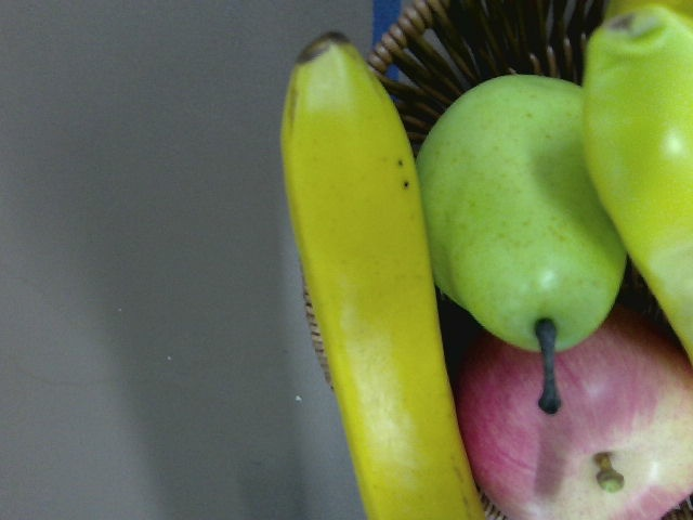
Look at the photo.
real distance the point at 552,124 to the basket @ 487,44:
5 cm
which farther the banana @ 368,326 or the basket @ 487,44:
the basket
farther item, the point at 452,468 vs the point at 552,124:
the point at 452,468
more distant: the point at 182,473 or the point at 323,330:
the point at 182,473
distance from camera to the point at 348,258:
13 cm
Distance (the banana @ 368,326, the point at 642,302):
11 cm
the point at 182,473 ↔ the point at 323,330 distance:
17 cm
